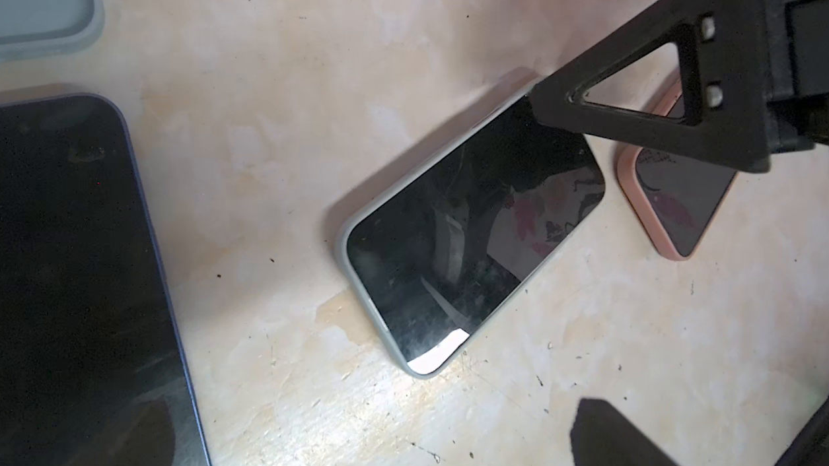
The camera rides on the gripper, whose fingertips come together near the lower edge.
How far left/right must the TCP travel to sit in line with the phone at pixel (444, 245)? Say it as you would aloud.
Right: four centimetres
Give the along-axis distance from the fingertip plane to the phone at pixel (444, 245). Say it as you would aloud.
Ten centimetres
